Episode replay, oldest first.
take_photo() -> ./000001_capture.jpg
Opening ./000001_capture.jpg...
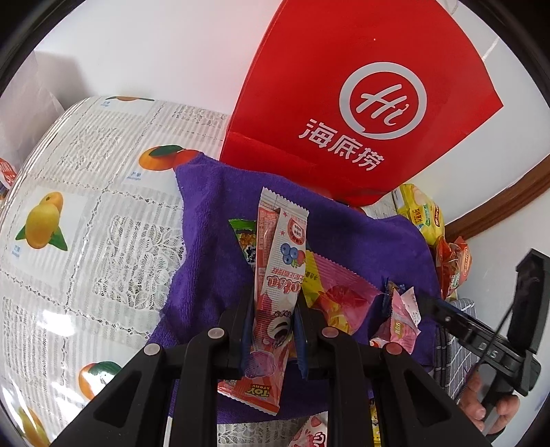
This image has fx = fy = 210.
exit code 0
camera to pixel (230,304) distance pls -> 16.7 cm
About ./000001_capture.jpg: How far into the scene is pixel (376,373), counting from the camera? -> 6.0 cm
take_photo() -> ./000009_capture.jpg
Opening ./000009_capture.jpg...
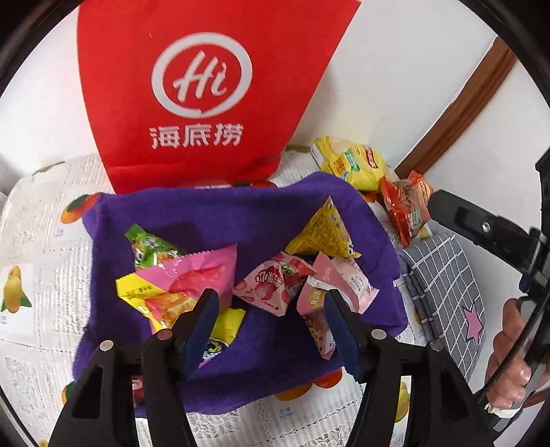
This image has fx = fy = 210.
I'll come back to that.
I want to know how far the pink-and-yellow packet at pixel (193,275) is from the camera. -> 14.6 cm
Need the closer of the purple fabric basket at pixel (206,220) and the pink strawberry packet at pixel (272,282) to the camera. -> the pink strawberry packet
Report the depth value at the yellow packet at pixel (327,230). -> 21.3 cm
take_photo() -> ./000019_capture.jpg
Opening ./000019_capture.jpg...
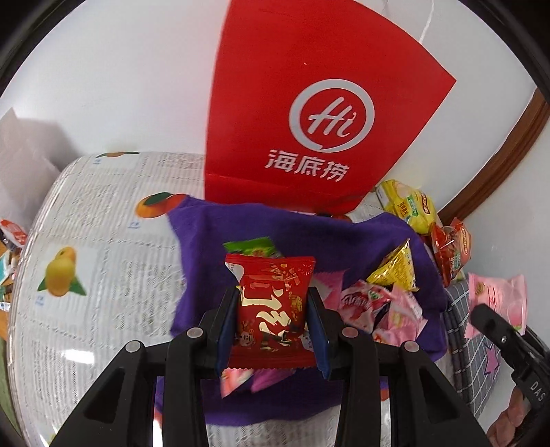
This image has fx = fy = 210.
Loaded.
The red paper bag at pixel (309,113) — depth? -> 16.4 cm
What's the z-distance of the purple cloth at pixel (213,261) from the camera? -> 20.4 cm
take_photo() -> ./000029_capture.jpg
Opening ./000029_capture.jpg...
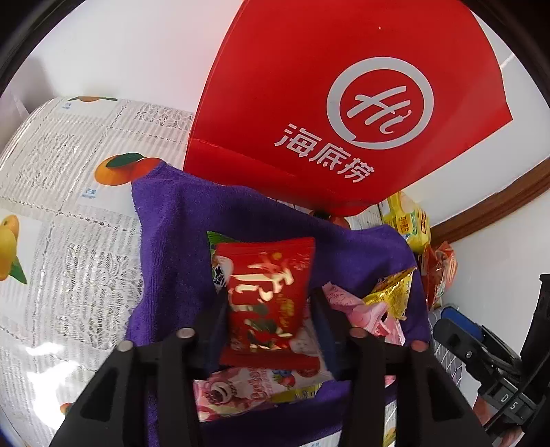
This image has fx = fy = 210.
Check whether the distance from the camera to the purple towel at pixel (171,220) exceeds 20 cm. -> nope
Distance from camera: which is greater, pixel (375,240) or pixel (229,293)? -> pixel (375,240)
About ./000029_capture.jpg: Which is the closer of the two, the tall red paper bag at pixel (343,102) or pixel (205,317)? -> pixel (205,317)
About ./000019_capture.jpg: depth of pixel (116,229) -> 21.0 cm
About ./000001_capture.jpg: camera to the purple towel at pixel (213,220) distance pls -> 16.6 cm
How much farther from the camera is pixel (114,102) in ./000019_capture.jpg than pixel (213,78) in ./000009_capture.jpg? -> 6.7 cm
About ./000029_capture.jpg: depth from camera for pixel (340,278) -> 22.9 cm
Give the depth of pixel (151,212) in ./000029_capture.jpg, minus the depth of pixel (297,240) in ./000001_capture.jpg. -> 2.3 cm
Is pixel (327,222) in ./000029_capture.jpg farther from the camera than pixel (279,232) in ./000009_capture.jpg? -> nope
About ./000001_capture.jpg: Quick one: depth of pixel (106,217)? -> 15.5 cm
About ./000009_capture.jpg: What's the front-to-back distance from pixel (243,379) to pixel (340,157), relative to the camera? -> 15.7 cm
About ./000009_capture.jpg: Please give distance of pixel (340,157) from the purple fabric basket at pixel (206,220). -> 23.6 cm
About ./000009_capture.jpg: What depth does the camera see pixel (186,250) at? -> 20.9 cm
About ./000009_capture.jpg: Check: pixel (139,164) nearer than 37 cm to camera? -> yep
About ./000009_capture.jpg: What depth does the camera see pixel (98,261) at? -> 14.9 cm
